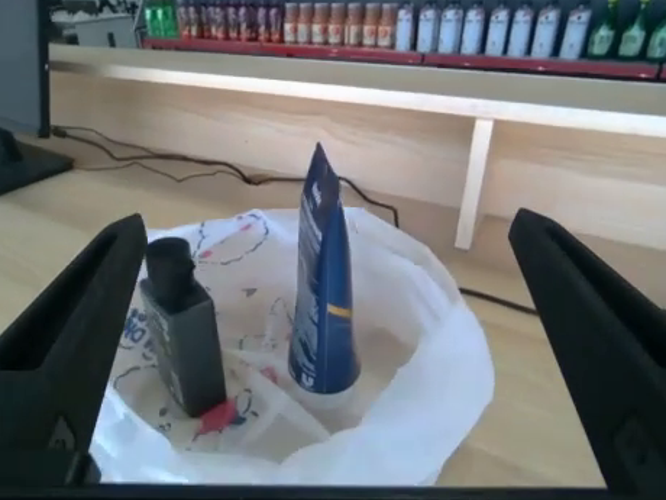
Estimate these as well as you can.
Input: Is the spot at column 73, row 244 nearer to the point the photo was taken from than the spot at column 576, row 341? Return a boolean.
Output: false
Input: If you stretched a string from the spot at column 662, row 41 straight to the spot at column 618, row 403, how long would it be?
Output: around 1.965 m
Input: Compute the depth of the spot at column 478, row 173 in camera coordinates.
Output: around 0.528 m
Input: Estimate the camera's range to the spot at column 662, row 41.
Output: around 1.611 m
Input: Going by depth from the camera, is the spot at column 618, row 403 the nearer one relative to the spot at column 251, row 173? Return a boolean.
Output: true
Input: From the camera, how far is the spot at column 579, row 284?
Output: around 0.100 m
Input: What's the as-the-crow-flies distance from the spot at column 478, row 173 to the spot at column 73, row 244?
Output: around 0.466 m
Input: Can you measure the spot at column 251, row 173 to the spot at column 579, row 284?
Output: around 0.658 m
